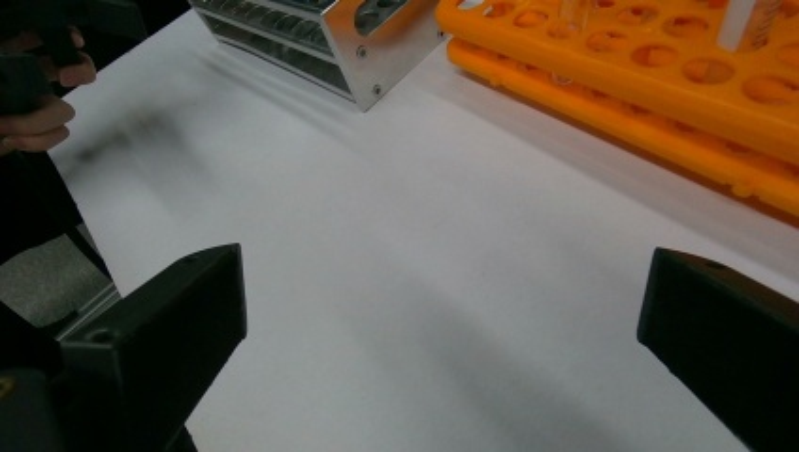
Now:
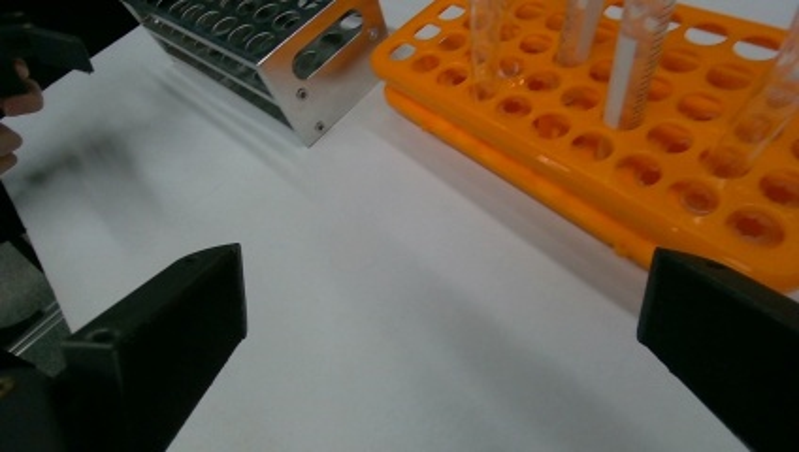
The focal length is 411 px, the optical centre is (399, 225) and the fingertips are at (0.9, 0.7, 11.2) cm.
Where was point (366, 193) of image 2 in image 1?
[430, 152]
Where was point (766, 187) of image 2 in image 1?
out of view
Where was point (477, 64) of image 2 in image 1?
[563, 1]
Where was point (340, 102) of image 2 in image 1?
[397, 66]
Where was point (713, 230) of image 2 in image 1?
out of view
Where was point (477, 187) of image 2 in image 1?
[554, 140]
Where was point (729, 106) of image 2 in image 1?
out of view
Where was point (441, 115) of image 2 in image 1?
[515, 63]
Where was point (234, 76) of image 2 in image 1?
[289, 40]
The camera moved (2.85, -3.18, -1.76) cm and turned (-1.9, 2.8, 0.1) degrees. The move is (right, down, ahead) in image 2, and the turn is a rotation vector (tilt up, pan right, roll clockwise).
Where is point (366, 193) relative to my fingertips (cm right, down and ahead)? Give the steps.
Match in image 1: (430, 152)
Lens distortion: small
With the camera's turn undone = (430, 152) rotated by (1.9, -2.8, -0.1) degrees = (410, 138)
Disparity in y = 138 - 193 = -55 px
Pixels from centre = 138 - 225 = -87 px
Depth = (focal length * move down - pixels from centre * move ahead) / disparity = (411 * (-3.18) - (-87) * (-1.76)) / (-55) = (-1306.98 - 153.12) / (-55) = -1460.1 / (-55) = 26.5 cm
Right of the camera = (x - centre x) * depth / focal length = (366 - 399) * 26.5 / 411 = -2.1 cm
Down from the camera = (y - centre y) * depth / focal length = (193 - 225) * 26.5 / 411 = -2.1 cm
From the fingertips = (right, down, depth) - fingertips = (-2.1, -2.1, 26.5) - (0.9, 0.7, 11.2) = (-3.0, -2.8, 15.3) cm
If I closed now, would that point be between the fingertips? no
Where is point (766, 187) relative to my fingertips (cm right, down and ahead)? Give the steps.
Match in image 1: out of view, so can't triangulate
Depth ≈ 15.9 cm
Right of the camera = (x - centre x) * depth / focal length = (766 - 399) * 15.9 / 411 = 14.2 cm
Down from the camera = (y - centre y) * depth / focal length = (187 - 225) * 15.9 / 411 = -1.5 cm
From the fingertips = (right, down, depth) - fingertips = (14.2, -1.5, 15.9) - (0.9, 0.7, 11.2) = (13.3, -2.2, 4.7) cm
If I closed now, would that point be between the fingertips? no
